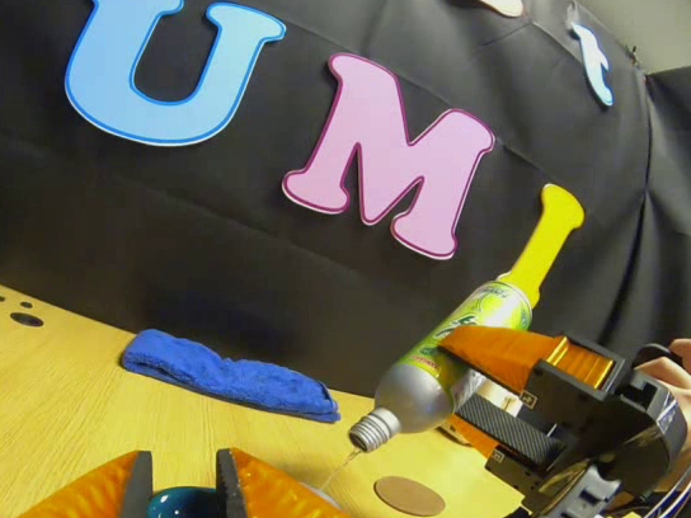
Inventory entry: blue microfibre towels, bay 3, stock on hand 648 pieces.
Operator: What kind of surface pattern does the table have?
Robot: The table has a fine, light wood grain.
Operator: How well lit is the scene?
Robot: Brightly lit and mostly clear.
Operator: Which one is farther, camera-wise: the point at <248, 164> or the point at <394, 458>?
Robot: The point at <248, 164>
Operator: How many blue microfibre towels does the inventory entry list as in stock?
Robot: The entry lists 648 pieces in stock.
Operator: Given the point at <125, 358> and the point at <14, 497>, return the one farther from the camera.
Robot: The point at <125, 358>
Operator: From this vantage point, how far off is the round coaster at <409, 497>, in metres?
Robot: Around 0.398 meters
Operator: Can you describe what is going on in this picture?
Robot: A gripper with orange fingers tips a silver and green bottle so that liquid pours out over a wooden table, while another orange-fingered gripper in the foreground is around a dark teal object, with large letters on a black backdrop behind.
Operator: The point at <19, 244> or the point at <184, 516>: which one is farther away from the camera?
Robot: The point at <19, 244>
